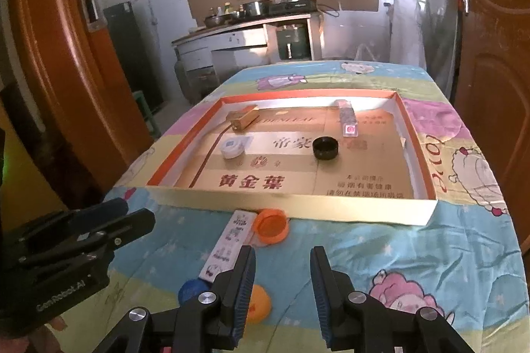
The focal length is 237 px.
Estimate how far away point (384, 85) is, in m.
0.421
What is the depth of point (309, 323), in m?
0.149
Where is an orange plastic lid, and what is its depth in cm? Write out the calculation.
Location: (271, 227)
Edges: (270, 208), (270, 245)
Apparent size = 245 − 208 = 37 px
Real size ≈ 3.2 cm
Distance = focal length × real size ÷ apparent size = 237 × 3.2 ÷ 37 = 20.5 cm
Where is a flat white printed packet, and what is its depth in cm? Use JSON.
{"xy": [227, 247], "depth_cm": 19.6}
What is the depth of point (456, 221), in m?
0.181
